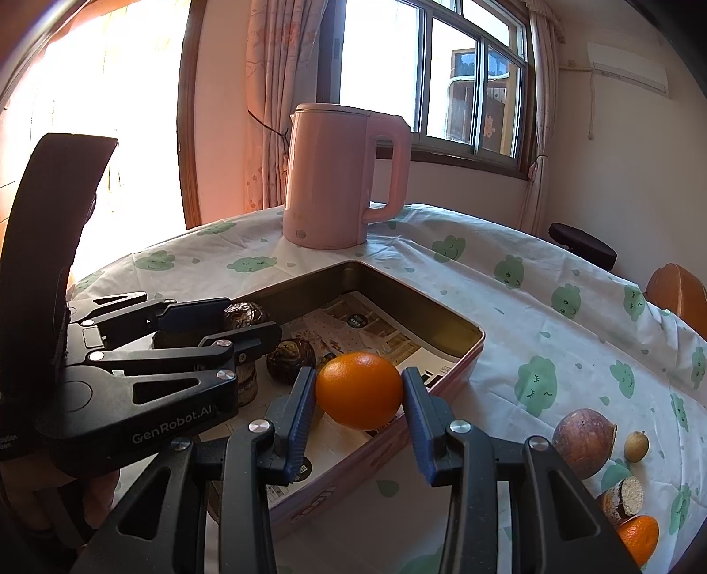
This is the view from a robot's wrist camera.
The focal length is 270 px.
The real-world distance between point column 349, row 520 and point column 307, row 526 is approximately 2 centimeters.
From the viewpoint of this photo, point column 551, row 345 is 23 centimeters away.
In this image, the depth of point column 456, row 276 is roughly 33 centimeters.
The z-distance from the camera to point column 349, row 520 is 11 centimeters.
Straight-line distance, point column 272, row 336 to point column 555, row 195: 259 centimeters.
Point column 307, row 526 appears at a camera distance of 11 centimeters.
